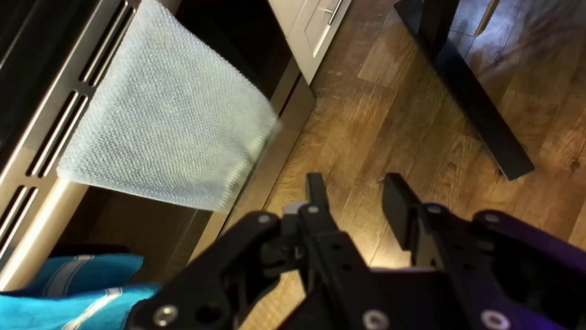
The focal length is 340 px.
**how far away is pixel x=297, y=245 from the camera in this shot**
Approximately 4.7 inches.

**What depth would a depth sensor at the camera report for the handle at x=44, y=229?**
Approximately 14.1 inches.

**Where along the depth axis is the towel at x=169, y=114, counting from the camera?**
Approximately 18.5 inches.

